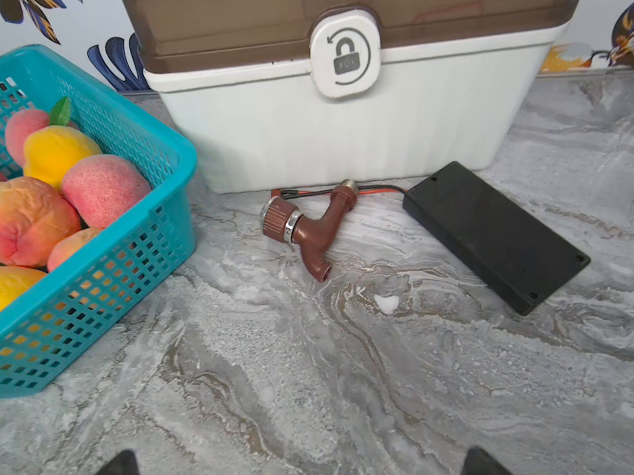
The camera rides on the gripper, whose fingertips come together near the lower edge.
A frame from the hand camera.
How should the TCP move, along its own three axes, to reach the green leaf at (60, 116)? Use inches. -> left: 10.9 in, up: 3.1 in and forward: 13.4 in
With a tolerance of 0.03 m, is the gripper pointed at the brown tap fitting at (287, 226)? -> yes
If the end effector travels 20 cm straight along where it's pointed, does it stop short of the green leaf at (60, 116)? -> yes
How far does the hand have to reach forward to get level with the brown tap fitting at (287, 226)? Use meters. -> 0.236 m
